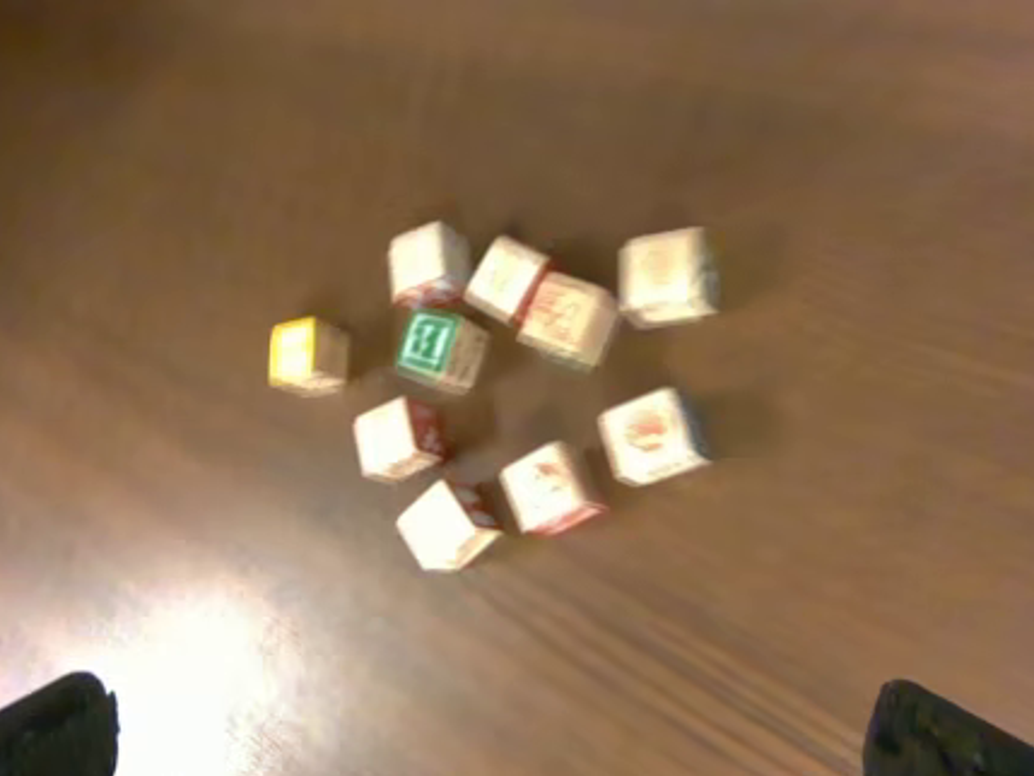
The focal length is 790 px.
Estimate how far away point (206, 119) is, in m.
0.55
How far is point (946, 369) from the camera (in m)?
0.30
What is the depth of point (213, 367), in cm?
49.5
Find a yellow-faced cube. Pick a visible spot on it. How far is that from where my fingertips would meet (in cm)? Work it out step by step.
Where the fingertips would meet: pixel (485, 718), depth ≈ 9.5 cm
Yellow-faced cube: pixel (309, 345), depth ≈ 41.8 cm
Ahead = object depth − fingertip depth = 41.8 − 9.5 = 32.3 cm
Right of the fingertips ≈ -9.5 cm
Down from the fingertips ≈ -8.0 cm
Total distance = √(ahead² + right² + down²) = √(32.3² + (-9.5)² + (-8.0)²) = 34.6 cm
